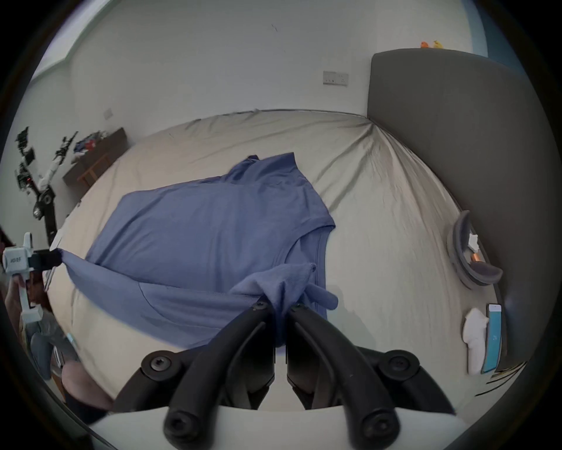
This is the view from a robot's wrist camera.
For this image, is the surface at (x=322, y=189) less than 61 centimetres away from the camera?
yes
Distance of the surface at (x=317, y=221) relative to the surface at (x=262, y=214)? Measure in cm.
Just about 11 centimetres.
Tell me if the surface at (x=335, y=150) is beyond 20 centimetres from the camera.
yes
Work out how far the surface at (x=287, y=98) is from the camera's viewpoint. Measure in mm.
Approximately 948 millimetres.
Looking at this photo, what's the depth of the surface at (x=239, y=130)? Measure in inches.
Close to 28 inches.
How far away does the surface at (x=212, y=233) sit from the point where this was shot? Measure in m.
About 0.31 metres from the camera.
